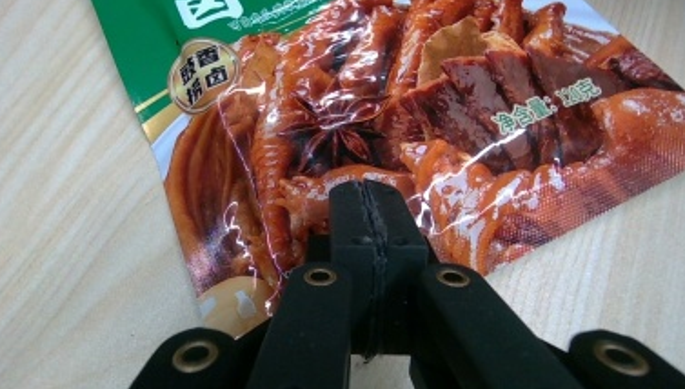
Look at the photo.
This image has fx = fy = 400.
Where along the depth axis is the surface at 286,40, counting from the camera in m?
Answer: Approximately 0.128 m.
How far is the foil at 415,108 from me, looking through this camera in m?
Answer: Approximately 0.119 m.
I need the actual distance from the foil at 415,108 to the surface at 513,191, not the on-screen one. I need it in m.
Answer: Approximately 0.037 m.
